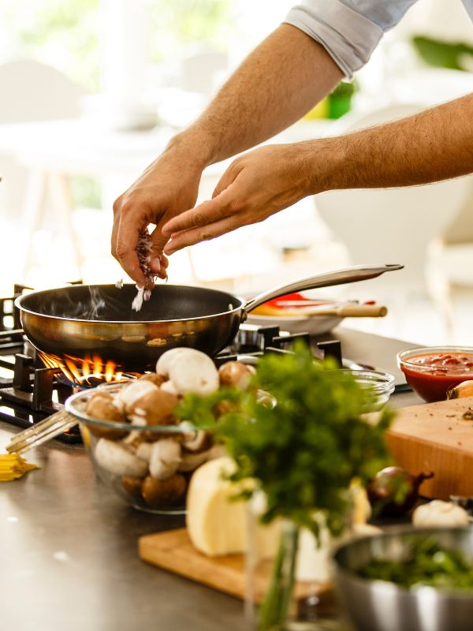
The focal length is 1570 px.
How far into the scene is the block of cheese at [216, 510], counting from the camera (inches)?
The block of cheese at [216, 510] sits about 60.0 inches away.
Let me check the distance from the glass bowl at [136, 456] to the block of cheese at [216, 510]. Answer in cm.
Close to 14.4 centimeters.
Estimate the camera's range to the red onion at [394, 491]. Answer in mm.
That's 1629 millimeters.
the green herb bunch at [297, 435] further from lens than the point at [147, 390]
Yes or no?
no
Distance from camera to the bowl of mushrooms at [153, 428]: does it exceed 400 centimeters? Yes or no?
no
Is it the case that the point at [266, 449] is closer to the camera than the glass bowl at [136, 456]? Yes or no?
yes
